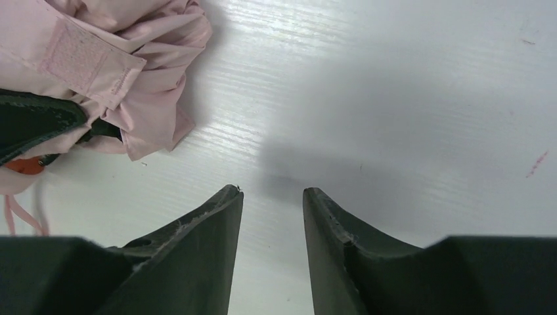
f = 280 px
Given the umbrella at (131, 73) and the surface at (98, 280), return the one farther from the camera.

The umbrella at (131, 73)

